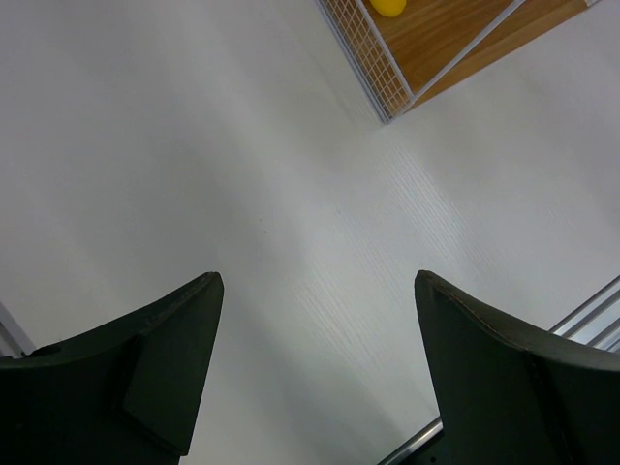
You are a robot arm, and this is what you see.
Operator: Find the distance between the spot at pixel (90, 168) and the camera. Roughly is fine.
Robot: By my estimate, the spot at pixel (90, 168) is 40 centimetres from the camera.
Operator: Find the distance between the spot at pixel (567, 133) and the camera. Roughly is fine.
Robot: By my estimate, the spot at pixel (567, 133) is 47 centimetres from the camera.
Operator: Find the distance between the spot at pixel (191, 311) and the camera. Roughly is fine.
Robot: By my estimate, the spot at pixel (191, 311) is 11 centimetres from the camera.
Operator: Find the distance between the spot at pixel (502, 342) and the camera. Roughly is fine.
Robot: By my estimate, the spot at pixel (502, 342) is 8 centimetres from the camera.
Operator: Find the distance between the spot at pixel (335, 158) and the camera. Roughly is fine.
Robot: By my estimate, the spot at pixel (335, 158) is 44 centimetres from the camera.
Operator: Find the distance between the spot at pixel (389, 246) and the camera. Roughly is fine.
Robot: By my estimate, the spot at pixel (389, 246) is 45 centimetres from the camera.
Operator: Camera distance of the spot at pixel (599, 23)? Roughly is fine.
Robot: Measured from the camera, the spot at pixel (599, 23) is 48 centimetres away.
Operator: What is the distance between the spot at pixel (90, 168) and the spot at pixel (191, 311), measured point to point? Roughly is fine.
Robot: The straight-line distance between the spot at pixel (90, 168) and the spot at pixel (191, 311) is 37 centimetres.
